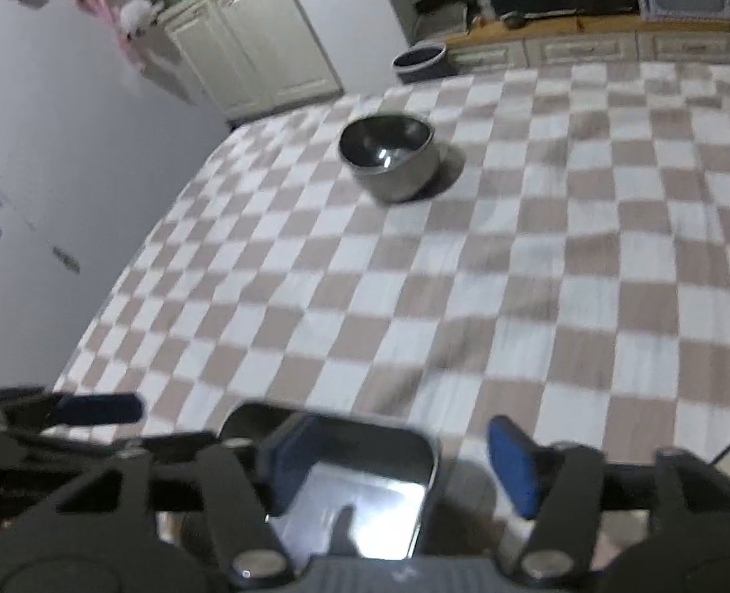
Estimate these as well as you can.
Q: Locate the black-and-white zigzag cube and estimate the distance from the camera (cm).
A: black-and-white zigzag cube not visible
Q: Locate the square steel tray with one point.
A: (364, 509)
Q: Pixel (470, 130) and pixel (262, 136): which of them is farther from the lens?
A: pixel (262, 136)
